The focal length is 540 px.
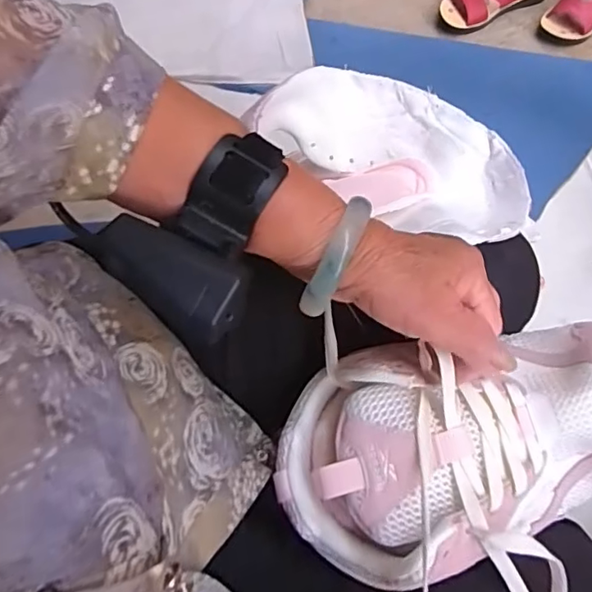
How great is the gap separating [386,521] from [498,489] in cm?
6.2

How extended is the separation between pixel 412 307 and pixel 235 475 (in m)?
0.155

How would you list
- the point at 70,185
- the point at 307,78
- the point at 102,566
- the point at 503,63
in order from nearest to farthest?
the point at 102,566 → the point at 70,185 → the point at 307,78 → the point at 503,63

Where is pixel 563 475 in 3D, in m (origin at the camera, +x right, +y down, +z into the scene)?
(0.159, 0.101, 0.330)

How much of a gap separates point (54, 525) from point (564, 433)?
250 mm

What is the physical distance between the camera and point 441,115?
0.387 meters

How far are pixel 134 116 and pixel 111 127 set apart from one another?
1.0cm

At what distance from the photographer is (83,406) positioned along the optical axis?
0.795 feet

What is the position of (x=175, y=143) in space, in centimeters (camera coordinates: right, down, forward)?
(-5.6, -7.4, 25.5)

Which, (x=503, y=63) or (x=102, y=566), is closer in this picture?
(x=102, y=566)

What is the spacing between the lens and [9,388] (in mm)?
212

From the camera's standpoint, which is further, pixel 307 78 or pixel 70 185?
pixel 307 78

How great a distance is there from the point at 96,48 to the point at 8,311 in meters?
0.115

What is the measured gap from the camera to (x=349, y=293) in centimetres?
27.1

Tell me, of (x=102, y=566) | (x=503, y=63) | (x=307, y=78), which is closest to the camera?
(x=102, y=566)

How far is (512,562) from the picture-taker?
33.0 centimetres

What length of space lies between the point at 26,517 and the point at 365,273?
0.501 ft

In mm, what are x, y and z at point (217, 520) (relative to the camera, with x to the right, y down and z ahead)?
(-37, 110, 327)

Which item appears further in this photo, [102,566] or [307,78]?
[307,78]

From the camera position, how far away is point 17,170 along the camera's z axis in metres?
0.242

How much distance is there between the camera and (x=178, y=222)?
26.5 cm

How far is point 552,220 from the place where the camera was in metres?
0.785

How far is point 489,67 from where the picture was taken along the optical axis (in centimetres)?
80.0
